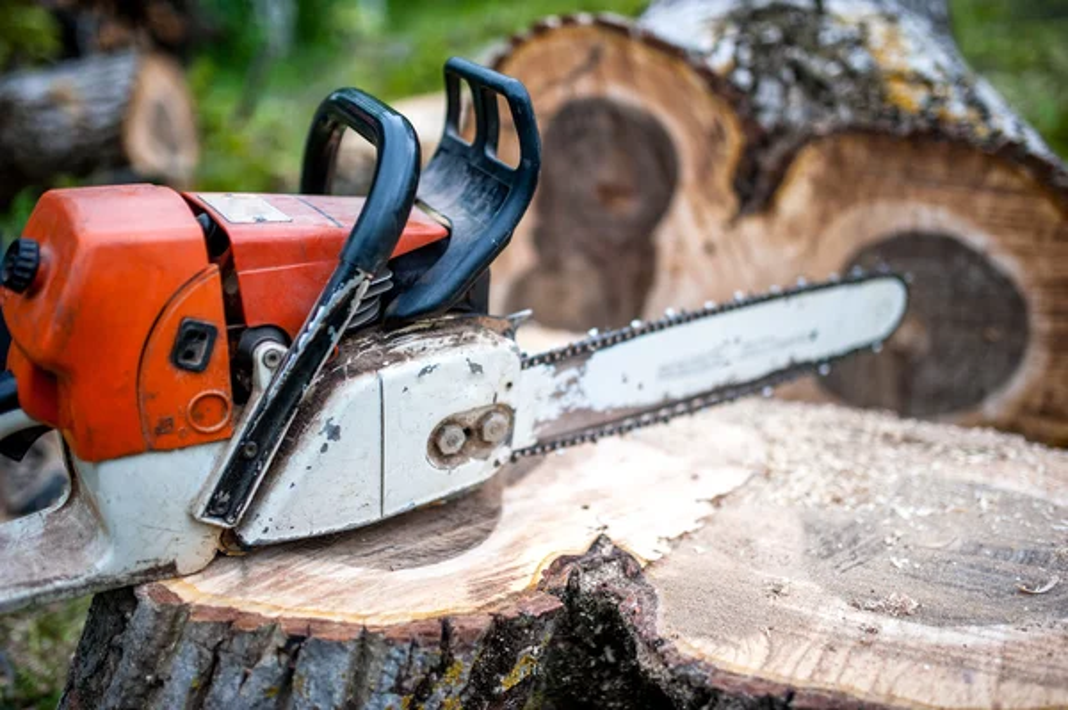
**Question:** What's the actual width across the chainsaw guide bar near x=720, y=394 in millimeters? Reply in plain English.
**Answer:** 74 millimetres wide.

**Question:** Length of the black handle grip near x=335, y=292 (longest side) in millimeters? Reply in plain English.
**Answer:** It's about 279 millimetres long.

**Question:** depth from camera for the black handle grip near x=335, y=292
Report lengths in millimeters. Reply in plain English.
**Answer:** 781 millimetres or so.

**Question:** What's the z-distance of the orange plastic cover near x=292, y=248 from the camera in millimeters? Reply in plain English.
**Answer:** That's 801 millimetres.

